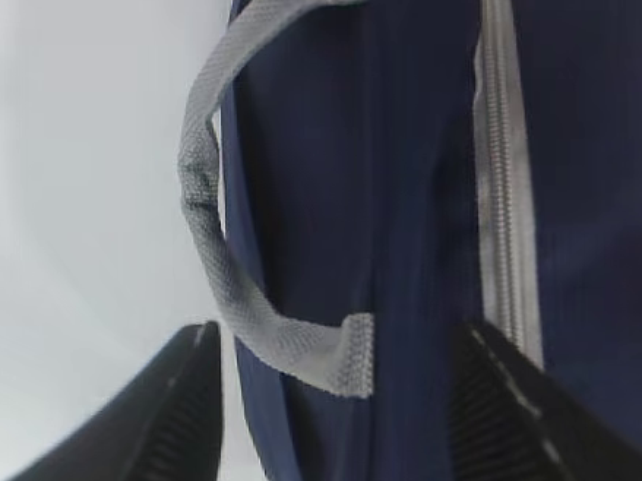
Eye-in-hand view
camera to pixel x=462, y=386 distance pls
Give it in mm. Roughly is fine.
about 111 millimetres
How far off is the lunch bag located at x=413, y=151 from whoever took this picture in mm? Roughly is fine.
about 131 millimetres
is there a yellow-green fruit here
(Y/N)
N
